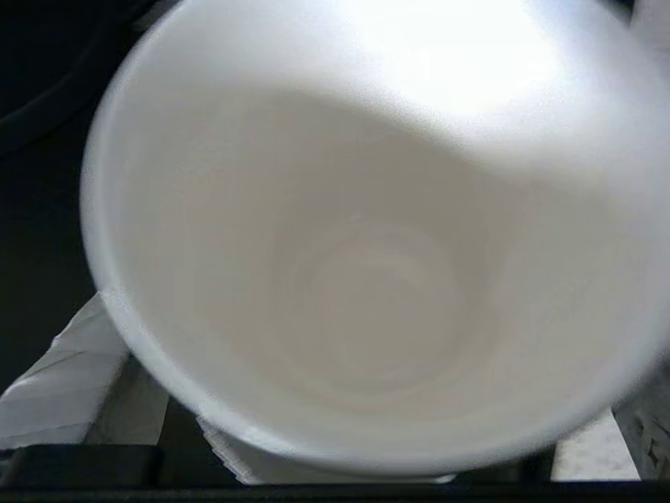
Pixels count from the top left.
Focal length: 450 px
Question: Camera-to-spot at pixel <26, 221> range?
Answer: Roughly 0.162 meters from the viewpoint.

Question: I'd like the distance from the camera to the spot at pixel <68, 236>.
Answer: Roughly 0.159 meters.

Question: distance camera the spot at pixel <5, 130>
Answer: I'd estimate 0.169 meters.

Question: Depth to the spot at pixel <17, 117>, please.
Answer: 0.169 meters, roughly.

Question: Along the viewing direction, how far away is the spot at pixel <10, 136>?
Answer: Roughly 0.170 meters.

